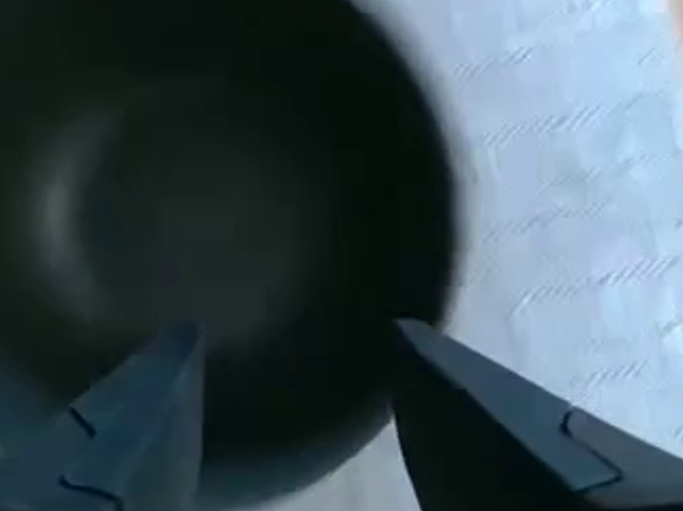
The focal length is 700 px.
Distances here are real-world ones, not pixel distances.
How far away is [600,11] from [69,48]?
0.543 feet

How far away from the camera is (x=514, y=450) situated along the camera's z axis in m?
0.07

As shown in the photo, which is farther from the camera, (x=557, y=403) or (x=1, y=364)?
(x=1, y=364)

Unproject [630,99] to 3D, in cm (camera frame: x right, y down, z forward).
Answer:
(9.0, -5.0, 23.4)

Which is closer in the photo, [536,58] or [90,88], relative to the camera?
[90,88]

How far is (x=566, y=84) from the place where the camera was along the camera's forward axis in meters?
0.23

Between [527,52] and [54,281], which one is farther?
[527,52]

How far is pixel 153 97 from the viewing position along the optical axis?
20.4 centimetres

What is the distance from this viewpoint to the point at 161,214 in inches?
8.46

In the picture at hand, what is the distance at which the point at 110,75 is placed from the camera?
0.639ft

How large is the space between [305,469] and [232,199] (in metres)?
0.09

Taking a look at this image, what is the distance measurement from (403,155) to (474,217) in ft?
0.21

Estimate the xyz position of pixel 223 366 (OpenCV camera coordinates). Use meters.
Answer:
(-0.036, 0.033, 0.207)

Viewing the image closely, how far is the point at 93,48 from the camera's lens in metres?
0.18

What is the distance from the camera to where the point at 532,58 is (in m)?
0.23

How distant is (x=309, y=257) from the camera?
0.693 feet

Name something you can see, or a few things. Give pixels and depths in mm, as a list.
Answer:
- bowl (163, 195): 215 mm

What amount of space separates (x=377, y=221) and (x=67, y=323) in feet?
0.32
